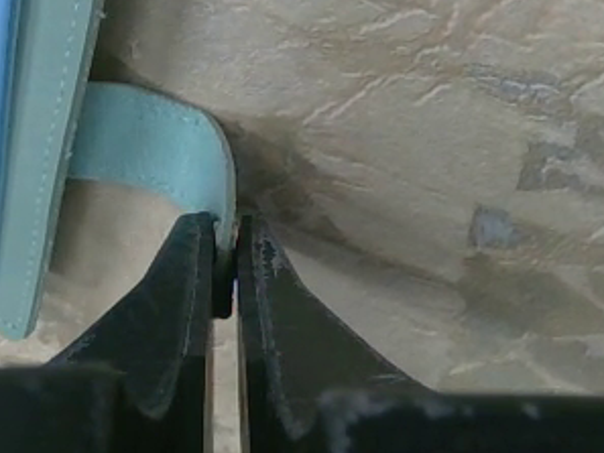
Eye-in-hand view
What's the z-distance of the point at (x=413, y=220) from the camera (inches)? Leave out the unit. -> 5.8
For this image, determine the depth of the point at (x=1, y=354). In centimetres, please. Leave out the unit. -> 20.5
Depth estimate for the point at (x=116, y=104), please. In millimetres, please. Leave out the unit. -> 148
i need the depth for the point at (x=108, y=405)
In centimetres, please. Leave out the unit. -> 3.6
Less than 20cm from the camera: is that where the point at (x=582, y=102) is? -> Yes.
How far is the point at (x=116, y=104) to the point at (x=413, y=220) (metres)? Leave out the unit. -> 0.059
